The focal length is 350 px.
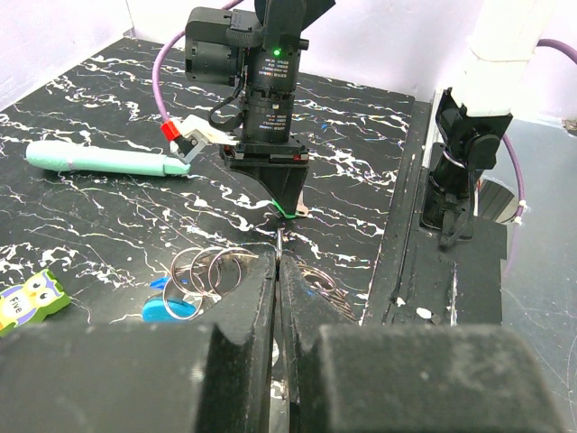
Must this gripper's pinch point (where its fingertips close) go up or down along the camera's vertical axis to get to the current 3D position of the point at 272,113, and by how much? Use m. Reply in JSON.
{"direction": "up", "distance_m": 0.127}

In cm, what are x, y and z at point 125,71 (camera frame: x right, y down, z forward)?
(-33.1, -31.3, 74.2)

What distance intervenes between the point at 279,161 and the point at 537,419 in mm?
381

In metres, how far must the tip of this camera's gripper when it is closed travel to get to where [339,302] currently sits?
0.279

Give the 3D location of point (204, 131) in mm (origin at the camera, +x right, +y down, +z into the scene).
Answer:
(-85, -96, 385)

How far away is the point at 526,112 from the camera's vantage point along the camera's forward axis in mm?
687

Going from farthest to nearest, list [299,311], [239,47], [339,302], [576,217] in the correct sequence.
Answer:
[576,217], [339,302], [239,47], [299,311]

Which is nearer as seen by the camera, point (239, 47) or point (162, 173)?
point (239, 47)

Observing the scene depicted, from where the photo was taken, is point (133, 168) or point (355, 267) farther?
point (133, 168)

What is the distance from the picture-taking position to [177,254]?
0.444 metres

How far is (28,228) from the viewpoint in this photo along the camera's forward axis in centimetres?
46.4

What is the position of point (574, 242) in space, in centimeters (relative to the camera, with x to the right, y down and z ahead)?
(40.5, 3.1, 48.2)

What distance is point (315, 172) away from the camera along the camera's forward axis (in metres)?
0.553

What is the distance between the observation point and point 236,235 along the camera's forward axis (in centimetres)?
46.8

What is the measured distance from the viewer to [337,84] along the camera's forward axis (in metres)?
0.735

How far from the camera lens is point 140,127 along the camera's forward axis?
2.019 feet

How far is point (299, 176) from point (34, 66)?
2.009 feet

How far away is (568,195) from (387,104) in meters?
0.340

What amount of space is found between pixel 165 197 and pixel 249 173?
0.164 m

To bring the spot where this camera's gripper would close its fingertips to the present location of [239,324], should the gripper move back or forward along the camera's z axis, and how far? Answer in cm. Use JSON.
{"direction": "back", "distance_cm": 7.3}

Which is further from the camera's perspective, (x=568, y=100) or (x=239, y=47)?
(x=568, y=100)

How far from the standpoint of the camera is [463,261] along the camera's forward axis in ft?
1.490

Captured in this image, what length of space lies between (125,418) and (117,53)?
3.062 feet

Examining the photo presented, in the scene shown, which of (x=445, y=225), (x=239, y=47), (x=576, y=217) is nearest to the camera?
(x=239, y=47)

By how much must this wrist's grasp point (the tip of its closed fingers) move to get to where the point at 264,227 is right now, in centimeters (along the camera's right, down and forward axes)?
(-2.1, -0.7, 32.9)

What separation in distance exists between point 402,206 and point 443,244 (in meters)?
0.082

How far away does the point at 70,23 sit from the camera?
2.382 feet
